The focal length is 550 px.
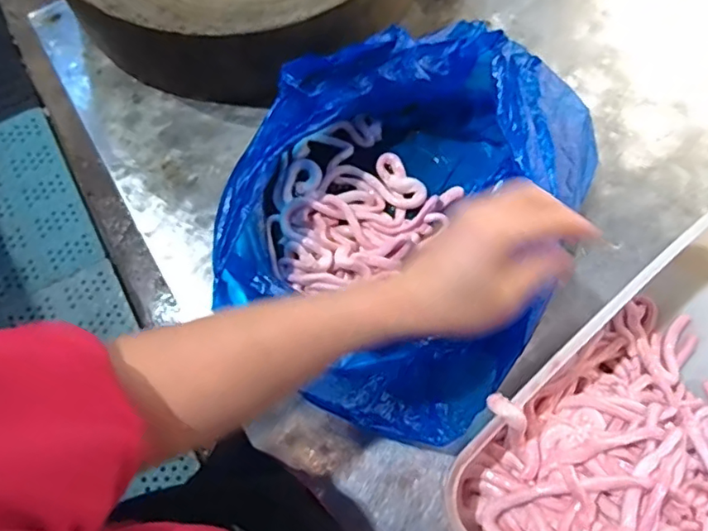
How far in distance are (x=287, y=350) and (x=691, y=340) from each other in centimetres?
38.7

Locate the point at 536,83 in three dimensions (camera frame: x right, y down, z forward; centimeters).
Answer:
(16.9, -16.8, 51.8)

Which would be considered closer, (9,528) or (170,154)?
(9,528)

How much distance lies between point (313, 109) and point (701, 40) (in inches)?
17.03

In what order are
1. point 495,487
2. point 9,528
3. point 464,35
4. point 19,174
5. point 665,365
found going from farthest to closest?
point 19,174
point 464,35
point 665,365
point 495,487
point 9,528

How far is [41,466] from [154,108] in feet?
1.495

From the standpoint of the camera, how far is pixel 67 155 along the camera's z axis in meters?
1.392

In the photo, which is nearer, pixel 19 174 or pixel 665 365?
pixel 665 365

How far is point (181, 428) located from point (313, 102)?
0.299m

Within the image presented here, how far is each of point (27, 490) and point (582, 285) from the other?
474 millimetres

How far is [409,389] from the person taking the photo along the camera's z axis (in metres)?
0.473

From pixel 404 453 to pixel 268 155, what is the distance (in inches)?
11.17

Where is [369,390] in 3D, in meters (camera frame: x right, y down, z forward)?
(0.013, 0.104, 0.459)

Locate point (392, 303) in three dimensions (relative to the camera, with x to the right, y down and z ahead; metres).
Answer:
(0.023, 0.023, 0.332)

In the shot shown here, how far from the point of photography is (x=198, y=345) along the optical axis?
0.326m

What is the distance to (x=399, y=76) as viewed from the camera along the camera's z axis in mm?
501

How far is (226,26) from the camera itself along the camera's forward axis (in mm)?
483

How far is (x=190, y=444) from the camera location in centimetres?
31.6

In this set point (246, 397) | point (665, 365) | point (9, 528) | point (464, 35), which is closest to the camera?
point (9, 528)

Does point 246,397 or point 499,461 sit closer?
point 246,397

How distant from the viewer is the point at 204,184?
0.562 meters

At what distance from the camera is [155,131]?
22.88 inches

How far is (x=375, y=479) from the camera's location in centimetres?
47.9
